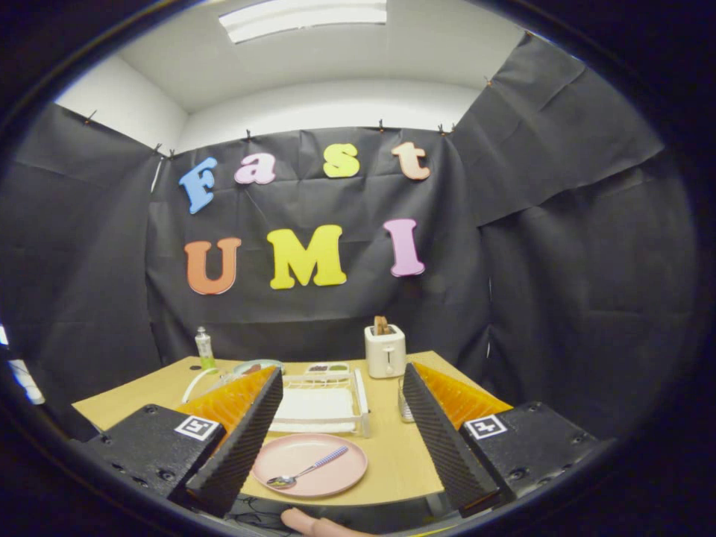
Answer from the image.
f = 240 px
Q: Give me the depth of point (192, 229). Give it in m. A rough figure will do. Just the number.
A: 1.02
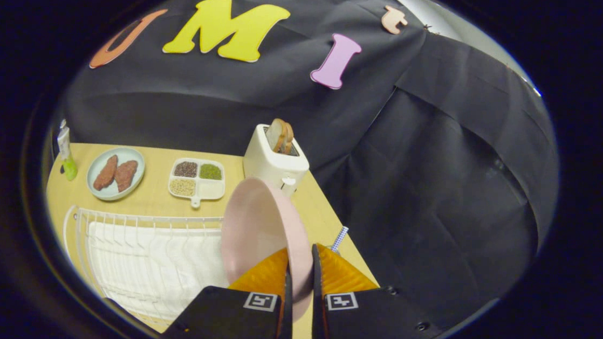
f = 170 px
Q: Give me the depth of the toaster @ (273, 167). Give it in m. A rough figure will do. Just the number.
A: 0.41
